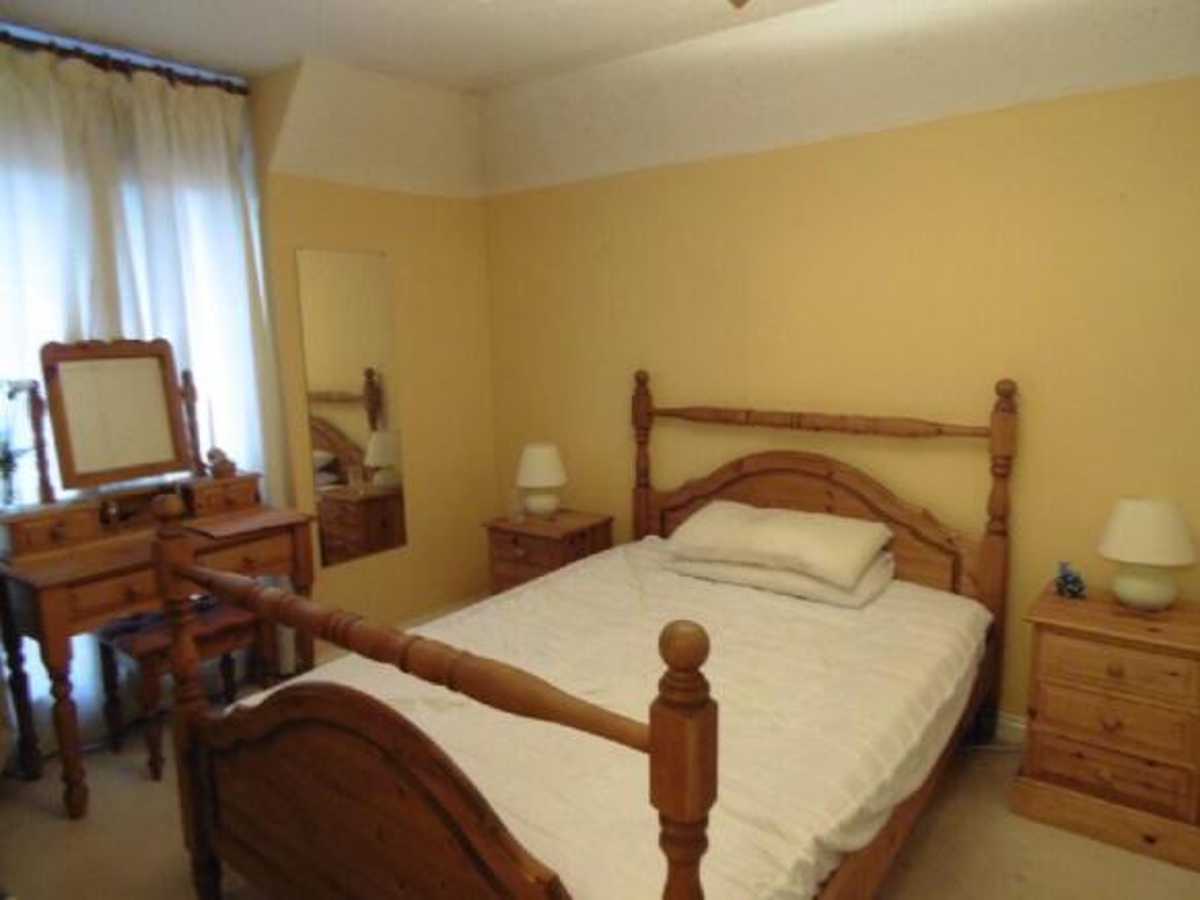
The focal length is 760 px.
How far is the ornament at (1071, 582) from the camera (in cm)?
234.5
